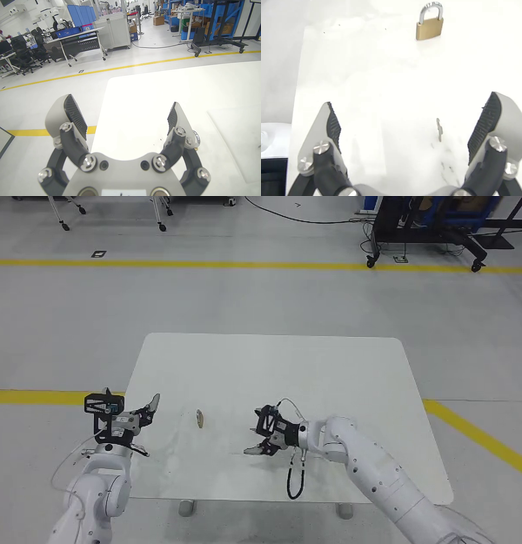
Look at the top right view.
[request] Work out how far the brass padlock seen at 430,23 is from the camera's viewpoint.
[reply] About 25.0 cm.
[request] From where this photo was taken, how far away is the small silver key seen at 439,130?
[reply] About 20.1 cm.
[request] I'm curious how long the brass padlock seen at 430,23 is.
[reply] About 5.9 cm.
